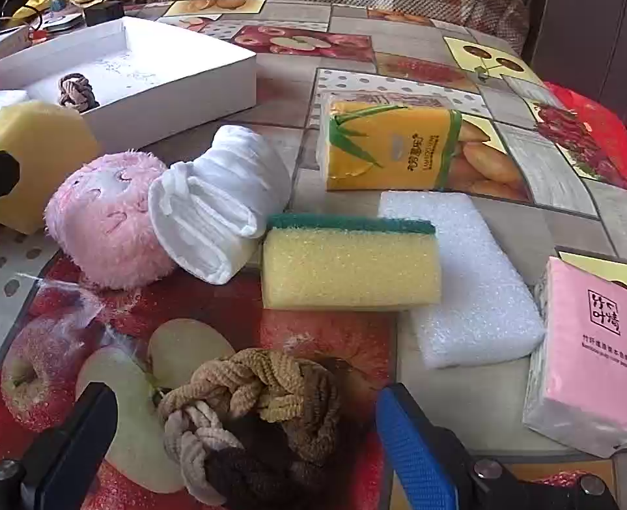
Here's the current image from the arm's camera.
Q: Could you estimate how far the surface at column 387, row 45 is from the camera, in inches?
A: About 17.0 inches.
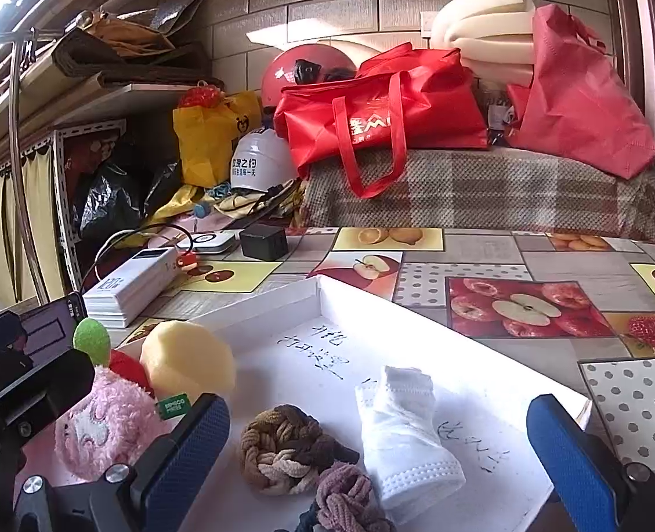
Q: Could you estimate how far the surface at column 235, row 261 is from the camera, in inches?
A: About 20.3 inches.
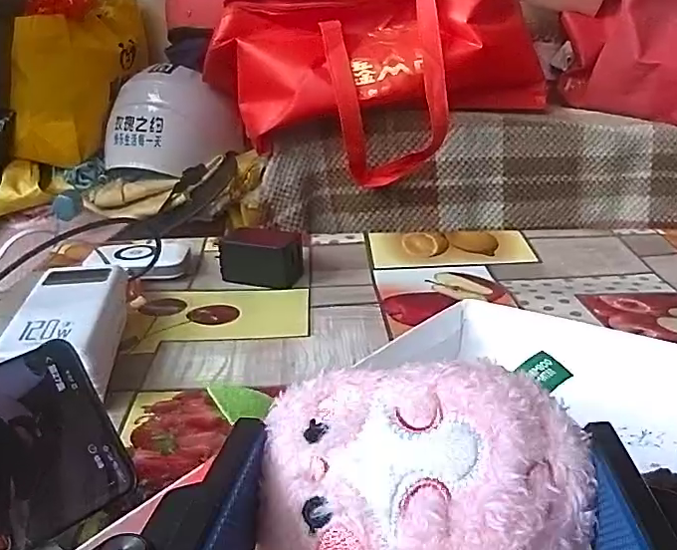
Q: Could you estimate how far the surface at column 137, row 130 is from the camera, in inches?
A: About 32.0 inches.
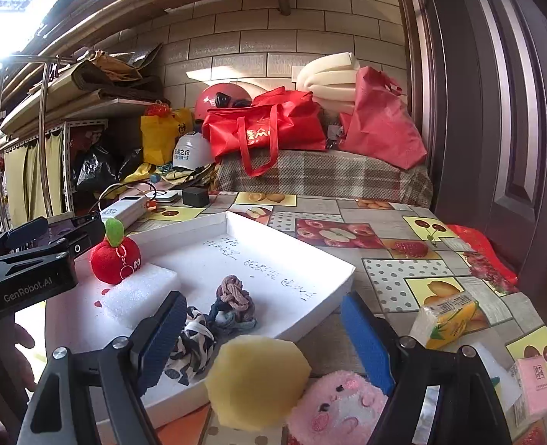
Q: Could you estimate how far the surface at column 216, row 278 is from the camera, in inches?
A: About 11.2 inches.
